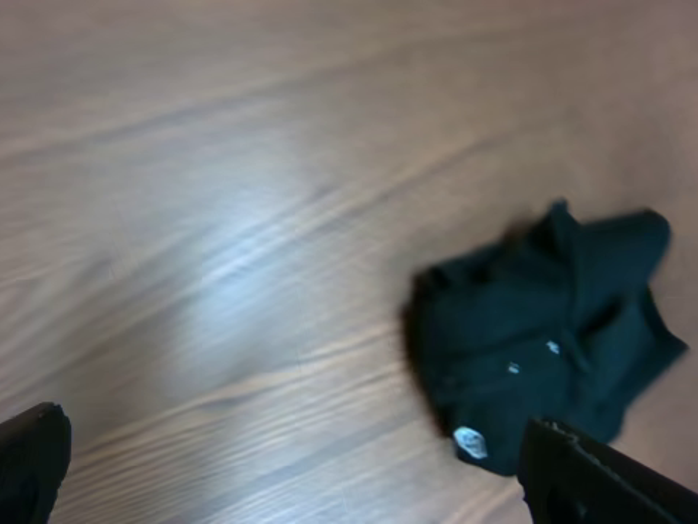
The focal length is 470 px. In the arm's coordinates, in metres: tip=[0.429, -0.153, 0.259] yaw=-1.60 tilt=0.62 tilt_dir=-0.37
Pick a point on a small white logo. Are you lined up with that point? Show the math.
Small white logo: at (471, 443)
Where the gripper would land if it went straight down: (211, 349)
Error right in the image: about 0.191 m
Error up in the image: about -0.067 m
Image right, in the arm's axes = (cos(yaw), sin(yaw)) = (cos(-1.60), sin(-1.60)) = (-0.029, -1.000)
Image up, in the arm's axes = (-sin(yaw), cos(yaw)) = (1.000, -0.029)
Move = error right * image right + error up * image up = 0.191 * (-0.029, -1.000) + (-0.067) * (1.000, -0.029) = (-0.073, -0.189) m
Goal = tip + move = (0.429, -0.153) + (-0.073, -0.189) = (0.356, -0.342) m
Length of the move = sqrt((-0.073)^2 + (-0.189)^2) = 0.203 m
Lined up (within 0.02 m)? 0.203 >= 0.02, so no
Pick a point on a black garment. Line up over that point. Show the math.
Black garment: at (543, 341)
Where the gripper would land if it went straight down: (211, 349)
Error right in the image: about 0.236 m
Error up in the image: about 0.009 m
Image right, in the arm's axes = (cos(yaw), sin(yaw)) = (cos(-1.60), sin(-1.60)) = (-0.029, -1.000)
Image up, in the arm's axes = (-sin(yaw), cos(yaw)) = (1.000, -0.029)
Move = error right * image right + error up * image up = 0.236 * (-0.029, -1.000) + 0.009 * (1.000, -0.029) = (0.002, -0.236) m
Goal = tip + move = (0.429, -0.153) + (0.002, -0.236) = (0.431, -0.389) m
Length of the move = sqrt(0.002^2 + (-0.236)^2) = 0.236 m
Lined up before moving (within 0.02 m)? 0.236 >= 0.02, so no
